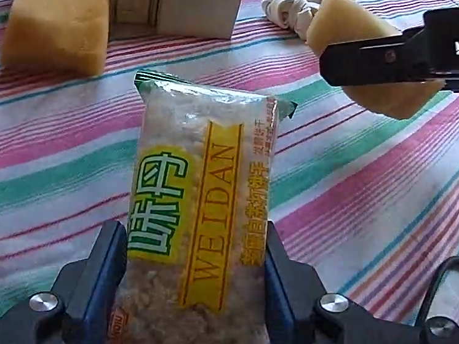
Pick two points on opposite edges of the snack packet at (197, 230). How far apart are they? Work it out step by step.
True size: about 3.8 cm
Endpoints: (127, 223), (265, 238)
Size in pixels = sqrt((265 - 127)^2 + (238 - 223)^2) = 139 px
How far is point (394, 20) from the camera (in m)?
0.333
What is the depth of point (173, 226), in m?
0.101
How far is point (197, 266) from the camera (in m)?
0.096
